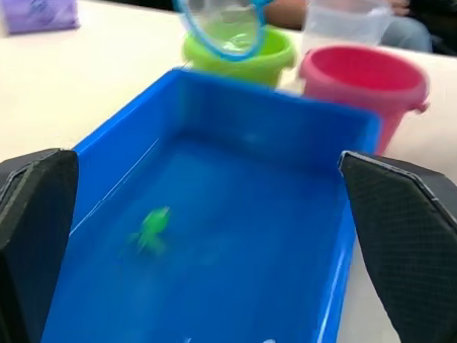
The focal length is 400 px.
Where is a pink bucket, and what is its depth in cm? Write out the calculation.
Position in the image: (384, 75)
Endpoints: (318, 48), (403, 114)
Apparent size = √((403 − 318)² + (114 − 48)²) = 108 px
Real size ≈ 10.0 cm
Distance = focal length × real size ÷ apparent size = 400 × 10.0 ÷ 108 = 37.0 cm
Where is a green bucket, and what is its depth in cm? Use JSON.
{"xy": [263, 68], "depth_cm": 40.3}
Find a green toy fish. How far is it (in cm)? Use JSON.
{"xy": [149, 240], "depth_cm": 29.1}
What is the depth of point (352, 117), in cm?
34.6
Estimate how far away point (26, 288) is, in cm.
6.5
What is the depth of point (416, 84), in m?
0.359
